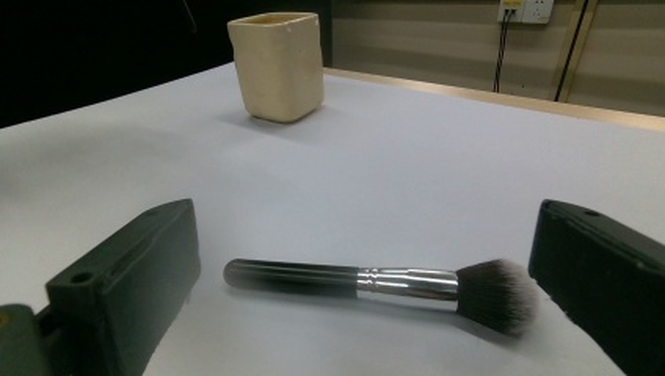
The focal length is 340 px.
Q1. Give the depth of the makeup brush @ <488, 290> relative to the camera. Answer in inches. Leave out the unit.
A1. 6.3

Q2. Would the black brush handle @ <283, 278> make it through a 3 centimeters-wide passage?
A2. Yep

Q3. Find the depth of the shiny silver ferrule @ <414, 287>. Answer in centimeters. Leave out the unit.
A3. 17.4

